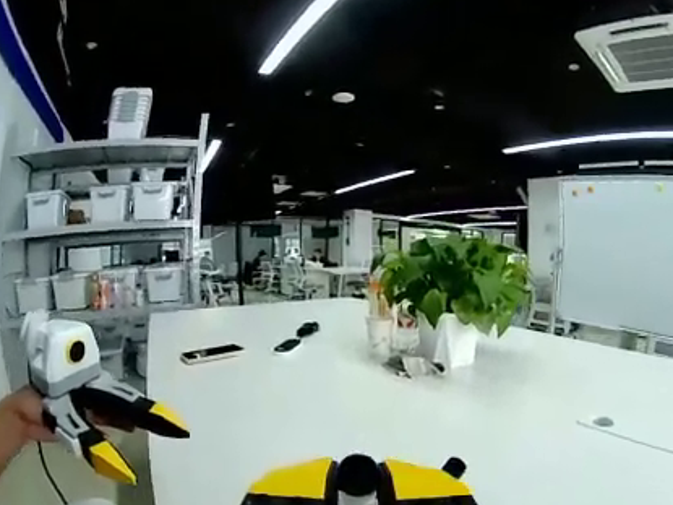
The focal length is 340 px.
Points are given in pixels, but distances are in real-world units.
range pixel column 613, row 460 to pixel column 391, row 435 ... 0.33 m.
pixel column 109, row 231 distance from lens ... 1.99 m.
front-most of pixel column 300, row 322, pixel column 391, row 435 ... Pixel column 391, row 435.
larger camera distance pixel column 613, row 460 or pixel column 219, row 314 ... Pixel column 219, row 314.
